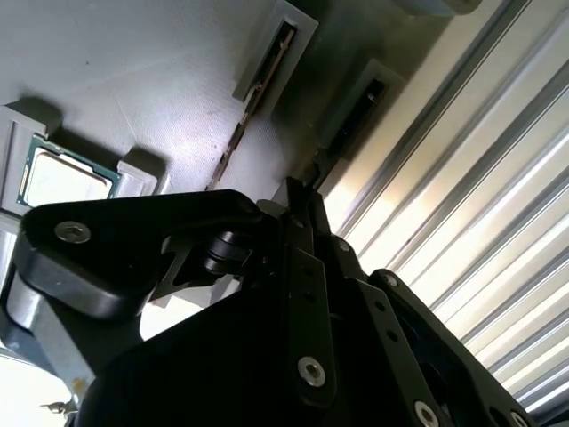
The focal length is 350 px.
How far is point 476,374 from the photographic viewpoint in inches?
3.29

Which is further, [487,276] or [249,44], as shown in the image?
[487,276]

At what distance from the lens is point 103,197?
15.7cm

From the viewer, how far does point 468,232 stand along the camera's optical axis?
187 millimetres

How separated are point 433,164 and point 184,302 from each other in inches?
6.17

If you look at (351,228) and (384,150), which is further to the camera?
(351,228)

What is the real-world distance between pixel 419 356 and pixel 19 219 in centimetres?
17.7

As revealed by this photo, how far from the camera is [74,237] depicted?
0.238 ft

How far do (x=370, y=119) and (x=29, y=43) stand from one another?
0.14m

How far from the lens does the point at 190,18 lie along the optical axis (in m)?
0.13

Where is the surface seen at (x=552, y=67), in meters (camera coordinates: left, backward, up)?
(-0.112, -0.146, 0.061)

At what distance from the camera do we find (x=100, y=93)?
0.14 metres

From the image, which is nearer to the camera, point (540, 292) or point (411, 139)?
point (411, 139)

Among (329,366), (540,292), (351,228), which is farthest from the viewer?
(540,292)

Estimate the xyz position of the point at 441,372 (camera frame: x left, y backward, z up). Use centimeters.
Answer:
(-4.0, -8.9, -4.0)

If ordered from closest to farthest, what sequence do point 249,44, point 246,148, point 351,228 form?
point 249,44, point 246,148, point 351,228

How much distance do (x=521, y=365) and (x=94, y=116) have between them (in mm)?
302

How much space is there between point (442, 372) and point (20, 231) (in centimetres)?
10.1

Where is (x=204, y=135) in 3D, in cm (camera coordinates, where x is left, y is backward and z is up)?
(3.4, -15.2, 3.3)

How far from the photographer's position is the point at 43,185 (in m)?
0.15

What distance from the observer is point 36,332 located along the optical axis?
0.07m

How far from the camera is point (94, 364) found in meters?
0.06

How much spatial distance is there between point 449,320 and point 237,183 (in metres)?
0.16
